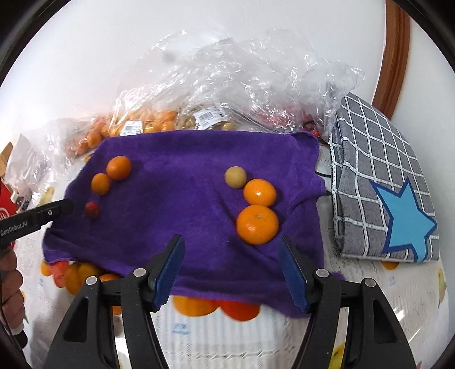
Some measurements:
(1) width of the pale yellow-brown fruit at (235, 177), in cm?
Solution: 2.7cm
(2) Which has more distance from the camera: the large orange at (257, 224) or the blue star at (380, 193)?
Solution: the blue star
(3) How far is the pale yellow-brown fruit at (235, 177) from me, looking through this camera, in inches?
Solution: 8.1in
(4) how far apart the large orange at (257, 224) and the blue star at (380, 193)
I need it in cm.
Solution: 19.6cm
